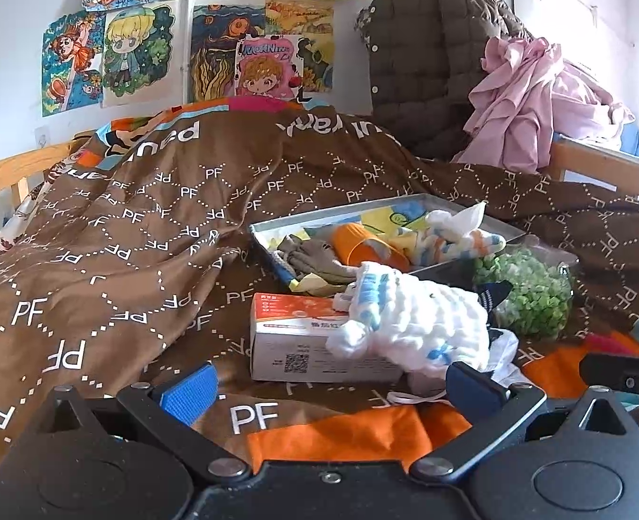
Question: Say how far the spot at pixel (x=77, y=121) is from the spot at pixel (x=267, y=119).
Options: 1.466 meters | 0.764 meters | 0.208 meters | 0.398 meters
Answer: 0.764 meters

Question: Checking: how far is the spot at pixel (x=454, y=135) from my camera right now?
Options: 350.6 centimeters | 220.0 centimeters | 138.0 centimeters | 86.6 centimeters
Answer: 86.6 centimeters

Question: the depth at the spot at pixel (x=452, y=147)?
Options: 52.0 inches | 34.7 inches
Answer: 34.7 inches

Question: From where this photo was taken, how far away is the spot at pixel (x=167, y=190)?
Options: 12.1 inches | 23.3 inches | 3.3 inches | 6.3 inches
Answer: 23.3 inches

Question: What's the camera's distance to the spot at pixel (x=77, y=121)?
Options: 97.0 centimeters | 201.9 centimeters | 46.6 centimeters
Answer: 97.0 centimeters

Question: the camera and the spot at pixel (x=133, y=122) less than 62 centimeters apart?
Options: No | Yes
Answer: No

